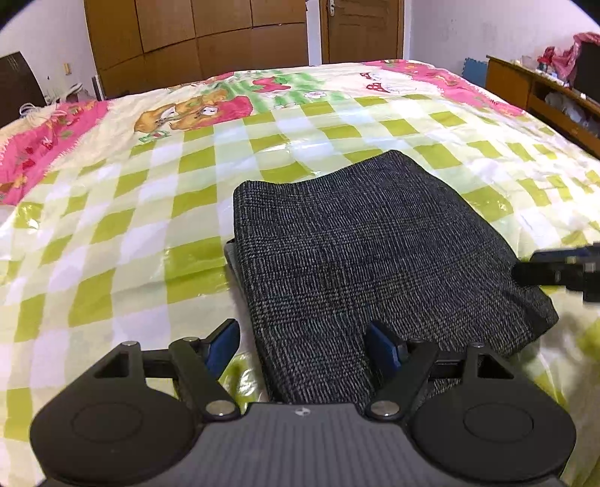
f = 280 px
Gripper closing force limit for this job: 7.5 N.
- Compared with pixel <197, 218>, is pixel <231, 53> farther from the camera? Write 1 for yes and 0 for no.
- 1
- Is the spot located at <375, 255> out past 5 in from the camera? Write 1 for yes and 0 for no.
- 1
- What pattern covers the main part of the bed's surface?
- Green and white checks
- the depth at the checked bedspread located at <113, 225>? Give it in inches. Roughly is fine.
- Approximately 11 in.
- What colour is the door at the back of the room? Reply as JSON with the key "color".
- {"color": "brown"}
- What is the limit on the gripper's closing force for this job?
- The gripper's closing force is limited to 7.5 N.
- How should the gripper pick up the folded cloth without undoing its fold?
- Grip all layers together and lift slowly
